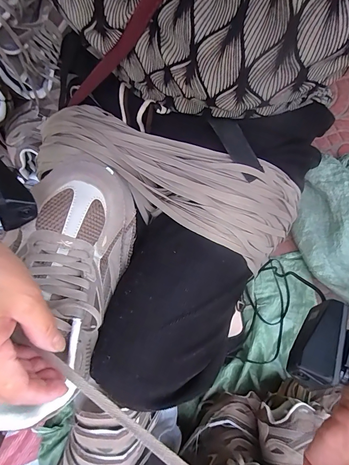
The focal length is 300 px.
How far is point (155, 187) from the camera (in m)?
0.328
